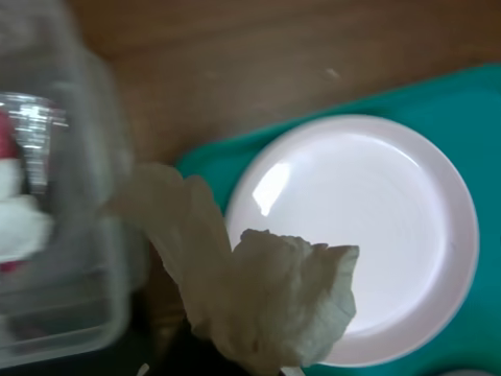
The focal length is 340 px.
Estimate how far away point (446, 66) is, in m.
0.264
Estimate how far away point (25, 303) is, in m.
0.272
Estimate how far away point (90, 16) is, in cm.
26.0
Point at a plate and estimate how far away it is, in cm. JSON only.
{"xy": [352, 183], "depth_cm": 26.2}
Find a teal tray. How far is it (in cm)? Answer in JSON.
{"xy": [477, 110], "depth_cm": 26.3}
